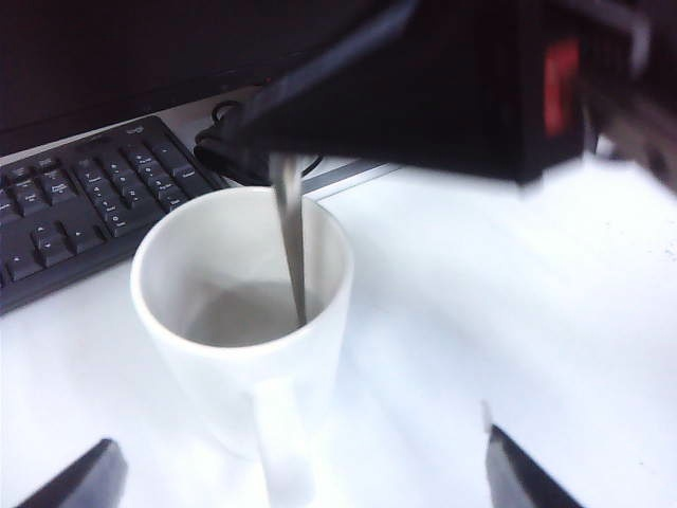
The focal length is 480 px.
the surface at [42, 105] z-depth ... 28.4 cm
distance from the surface at [151, 316] to the surface at [660, 75] ... 16.5 cm
measured depth of the surface at [561, 316] ... 32.4 cm
the surface at [42, 105]–the surface at [561, 316] distance ... 35.0 cm
